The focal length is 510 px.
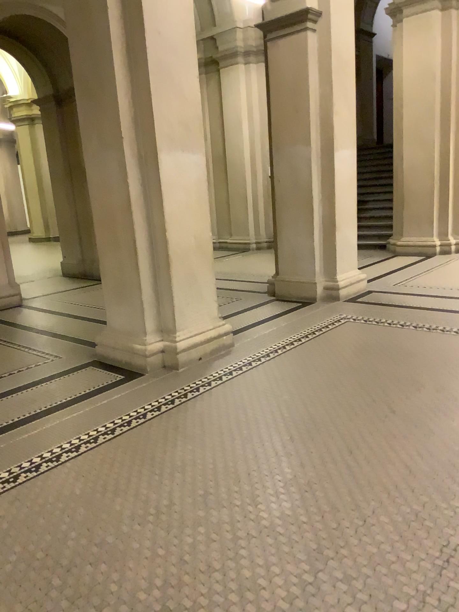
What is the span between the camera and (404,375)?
3.65 m

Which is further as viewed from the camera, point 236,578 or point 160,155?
point 160,155

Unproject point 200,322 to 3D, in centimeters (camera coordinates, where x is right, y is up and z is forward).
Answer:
(-24, -21, 443)

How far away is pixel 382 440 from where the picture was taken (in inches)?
110

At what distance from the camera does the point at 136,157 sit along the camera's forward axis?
3.91 m

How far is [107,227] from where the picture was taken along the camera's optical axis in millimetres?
4211

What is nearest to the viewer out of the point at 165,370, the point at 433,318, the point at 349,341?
the point at 165,370

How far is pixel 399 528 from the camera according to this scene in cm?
210

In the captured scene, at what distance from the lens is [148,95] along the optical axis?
387 cm

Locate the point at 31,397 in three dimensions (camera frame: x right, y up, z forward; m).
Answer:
(-1.48, -0.73, 3.79)

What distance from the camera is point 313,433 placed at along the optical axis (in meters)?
2.94

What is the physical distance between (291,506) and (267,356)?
2.09m

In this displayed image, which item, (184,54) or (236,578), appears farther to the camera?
(184,54)

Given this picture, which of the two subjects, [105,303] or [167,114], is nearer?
[167,114]

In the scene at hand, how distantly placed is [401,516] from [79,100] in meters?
3.78

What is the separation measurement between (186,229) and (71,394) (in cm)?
158

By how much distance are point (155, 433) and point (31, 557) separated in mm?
1112

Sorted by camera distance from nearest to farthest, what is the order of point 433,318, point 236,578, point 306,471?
point 236,578 < point 306,471 < point 433,318

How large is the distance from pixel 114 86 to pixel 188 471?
9.39 ft

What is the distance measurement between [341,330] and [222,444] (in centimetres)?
232

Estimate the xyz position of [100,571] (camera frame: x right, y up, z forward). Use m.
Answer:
(-0.50, -1.06, 1.98)

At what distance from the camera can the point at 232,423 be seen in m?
3.15

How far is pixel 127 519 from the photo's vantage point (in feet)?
7.50
